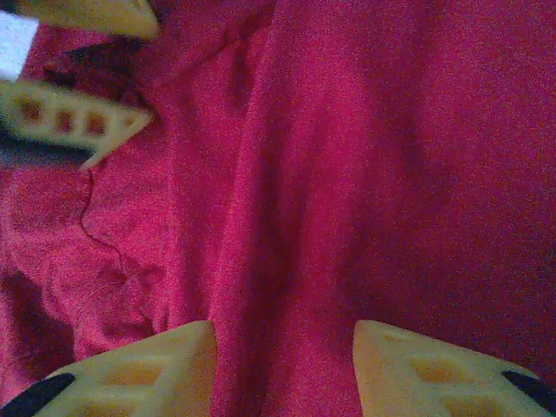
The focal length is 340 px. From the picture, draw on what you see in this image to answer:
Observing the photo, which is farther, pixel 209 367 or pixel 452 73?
pixel 452 73

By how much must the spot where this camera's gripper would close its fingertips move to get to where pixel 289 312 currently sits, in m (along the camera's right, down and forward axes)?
(0.003, 0.003, 0.036)

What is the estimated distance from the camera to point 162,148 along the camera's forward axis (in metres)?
0.17

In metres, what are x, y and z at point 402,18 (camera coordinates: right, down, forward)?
(0.045, -0.071, 0.123)

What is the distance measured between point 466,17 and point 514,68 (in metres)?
0.03

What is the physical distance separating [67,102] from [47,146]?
19mm

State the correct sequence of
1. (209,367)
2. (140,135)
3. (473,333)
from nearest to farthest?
(209,367) → (473,333) → (140,135)

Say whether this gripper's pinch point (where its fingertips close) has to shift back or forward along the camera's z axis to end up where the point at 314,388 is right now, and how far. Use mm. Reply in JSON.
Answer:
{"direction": "forward", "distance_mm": 28}

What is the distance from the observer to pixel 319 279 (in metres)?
0.12

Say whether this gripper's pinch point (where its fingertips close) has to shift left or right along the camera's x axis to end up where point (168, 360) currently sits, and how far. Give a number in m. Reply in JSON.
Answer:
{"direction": "left", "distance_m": 0.024}

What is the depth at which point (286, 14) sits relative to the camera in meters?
0.14

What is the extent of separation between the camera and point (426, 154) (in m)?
0.11

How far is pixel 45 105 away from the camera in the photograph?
0.410 feet

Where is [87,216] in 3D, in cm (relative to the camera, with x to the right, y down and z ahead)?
(-10.8, 0.3, 19.0)

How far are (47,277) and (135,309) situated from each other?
0.08 m

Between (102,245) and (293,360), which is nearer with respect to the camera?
(293,360)

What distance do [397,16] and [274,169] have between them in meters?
0.07

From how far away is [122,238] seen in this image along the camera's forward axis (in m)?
0.18

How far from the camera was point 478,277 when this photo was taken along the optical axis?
107 mm

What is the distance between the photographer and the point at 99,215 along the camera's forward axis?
0.19 metres

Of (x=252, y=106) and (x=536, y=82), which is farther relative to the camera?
(x=252, y=106)

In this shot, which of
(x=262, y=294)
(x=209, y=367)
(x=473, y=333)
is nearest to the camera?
(x=209, y=367)

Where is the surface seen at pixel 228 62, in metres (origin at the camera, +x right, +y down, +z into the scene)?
(-0.023, -0.067, 0.153)

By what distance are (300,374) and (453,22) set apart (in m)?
0.14

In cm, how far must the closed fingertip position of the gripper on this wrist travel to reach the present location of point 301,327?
3.4

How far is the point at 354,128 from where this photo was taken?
0.12 metres

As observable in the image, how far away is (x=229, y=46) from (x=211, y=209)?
74mm
